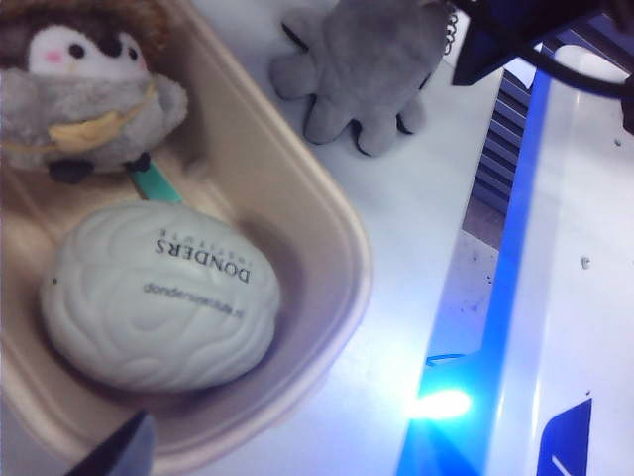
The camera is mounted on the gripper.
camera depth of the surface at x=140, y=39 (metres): 0.158
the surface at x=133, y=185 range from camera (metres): 0.185
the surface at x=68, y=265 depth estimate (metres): 0.127
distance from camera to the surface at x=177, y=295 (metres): 0.129
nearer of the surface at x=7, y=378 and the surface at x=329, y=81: surface at x=7, y=378
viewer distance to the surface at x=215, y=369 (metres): 0.139
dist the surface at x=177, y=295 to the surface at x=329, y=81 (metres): 0.133
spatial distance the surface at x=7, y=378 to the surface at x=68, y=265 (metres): 0.032
